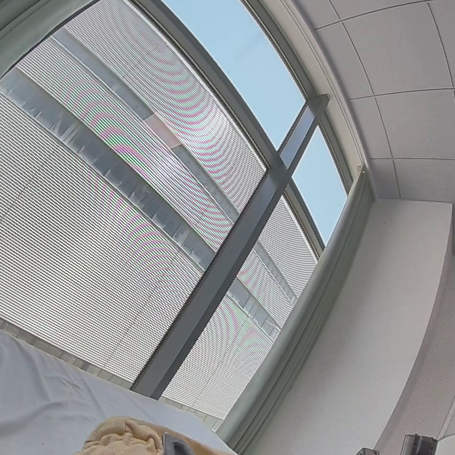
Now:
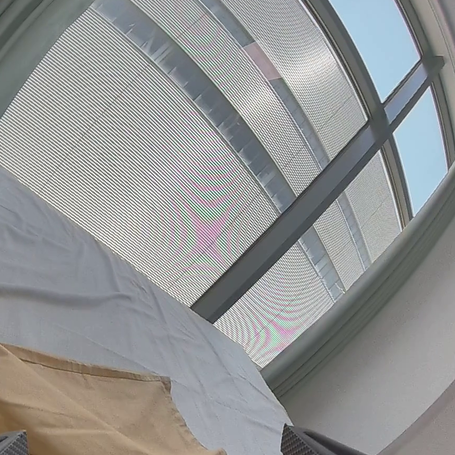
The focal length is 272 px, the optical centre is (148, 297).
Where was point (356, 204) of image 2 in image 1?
[271, 248]
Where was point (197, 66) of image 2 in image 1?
[100, 142]
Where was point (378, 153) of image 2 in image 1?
[282, 198]
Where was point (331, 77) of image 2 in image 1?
[227, 136]
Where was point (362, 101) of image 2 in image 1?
[258, 153]
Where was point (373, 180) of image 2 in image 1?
[281, 222]
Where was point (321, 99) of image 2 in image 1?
[221, 157]
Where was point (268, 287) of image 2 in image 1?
[206, 346]
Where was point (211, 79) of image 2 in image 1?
[115, 154]
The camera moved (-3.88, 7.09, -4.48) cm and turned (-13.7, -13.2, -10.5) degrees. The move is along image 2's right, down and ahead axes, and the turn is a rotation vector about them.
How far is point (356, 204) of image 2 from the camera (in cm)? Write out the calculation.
Same point in image 1: (271, 248)
Lens distortion: too large to triangulate
Depth by eye ~ 136.3 cm
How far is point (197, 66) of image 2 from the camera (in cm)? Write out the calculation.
Same point in image 1: (100, 142)
Lens distortion: too large to triangulate
Depth by eye ~ 91.3 cm
